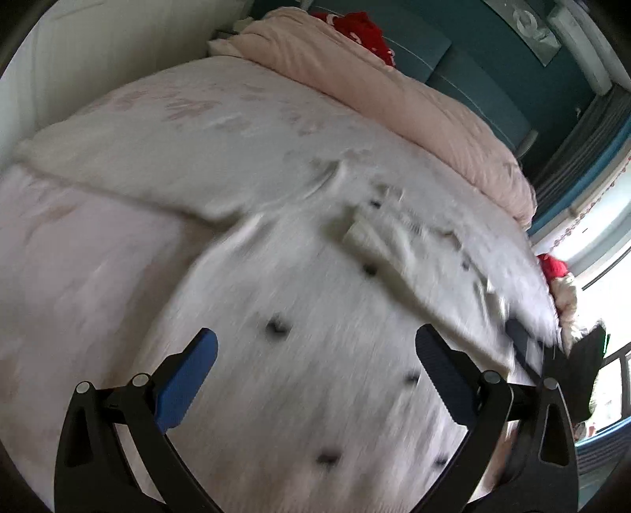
sensor-to-point at x=171, y=397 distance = 6.1 cm.
the point at x=318, y=422 ↔ the point at x=233, y=412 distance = 7.1 cm.
the point at x=233, y=412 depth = 14.7 cm.
the point at x=339, y=356 distance from viewpoint = 21.1 cm.
farther from camera (the point at x=267, y=425 vs the point at x=185, y=384) = The point at x=267, y=425.
distance the point at x=482, y=247 to the point at x=339, y=356 = 55.9 cm.
nearest pick (the point at x=482, y=247, the point at x=318, y=422) = The point at x=318, y=422.
